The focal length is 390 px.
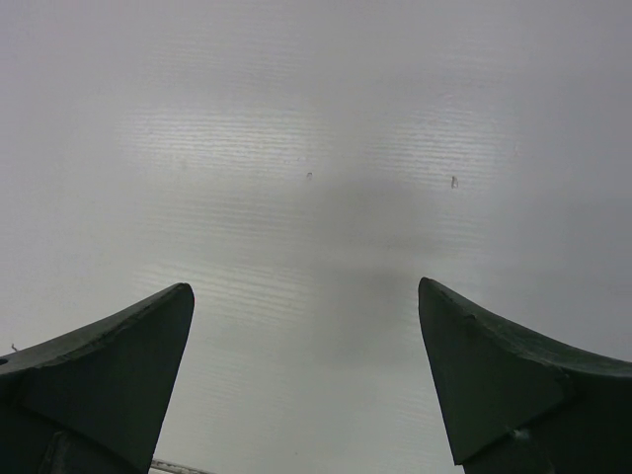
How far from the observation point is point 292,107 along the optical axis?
253mm

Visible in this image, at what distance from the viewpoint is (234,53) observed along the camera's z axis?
255mm

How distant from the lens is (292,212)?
0.262m

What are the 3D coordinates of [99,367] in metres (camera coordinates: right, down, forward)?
(-0.049, 0.029, 0.086)

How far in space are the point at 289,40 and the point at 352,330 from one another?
0.194 metres

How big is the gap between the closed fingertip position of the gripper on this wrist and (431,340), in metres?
0.049

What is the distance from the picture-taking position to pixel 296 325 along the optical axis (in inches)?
10.78

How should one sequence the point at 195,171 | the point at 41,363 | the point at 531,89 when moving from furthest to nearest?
1. the point at 195,171
2. the point at 531,89
3. the point at 41,363

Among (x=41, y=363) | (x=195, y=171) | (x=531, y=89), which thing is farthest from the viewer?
(x=195, y=171)

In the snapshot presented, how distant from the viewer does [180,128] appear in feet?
0.883

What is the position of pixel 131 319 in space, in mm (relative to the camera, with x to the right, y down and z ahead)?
(-50, 21, 104)

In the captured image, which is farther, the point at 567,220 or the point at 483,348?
the point at 567,220

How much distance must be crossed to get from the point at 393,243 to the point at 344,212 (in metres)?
0.038

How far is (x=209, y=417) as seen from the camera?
0.981 ft

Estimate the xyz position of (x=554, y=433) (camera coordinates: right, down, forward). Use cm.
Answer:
(3.9, 3.2, 6.4)

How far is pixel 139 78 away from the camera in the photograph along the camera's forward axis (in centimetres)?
27.0

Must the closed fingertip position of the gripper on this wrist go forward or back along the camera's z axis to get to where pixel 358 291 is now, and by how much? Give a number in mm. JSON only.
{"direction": "forward", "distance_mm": 113}

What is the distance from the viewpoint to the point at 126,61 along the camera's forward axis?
27.0cm

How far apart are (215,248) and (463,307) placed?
202 mm

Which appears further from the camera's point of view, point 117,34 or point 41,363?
point 117,34

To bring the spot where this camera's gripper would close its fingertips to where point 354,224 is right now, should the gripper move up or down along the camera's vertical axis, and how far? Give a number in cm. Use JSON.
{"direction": "up", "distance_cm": 2.9}

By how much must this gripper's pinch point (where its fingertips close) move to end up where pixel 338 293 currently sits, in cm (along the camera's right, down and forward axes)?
(1.9, 1.7, 11.6)

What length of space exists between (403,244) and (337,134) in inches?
3.23

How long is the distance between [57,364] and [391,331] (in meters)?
0.216

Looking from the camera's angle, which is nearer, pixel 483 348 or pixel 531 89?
pixel 483 348

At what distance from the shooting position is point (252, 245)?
271 mm

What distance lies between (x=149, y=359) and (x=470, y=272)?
0.198 metres
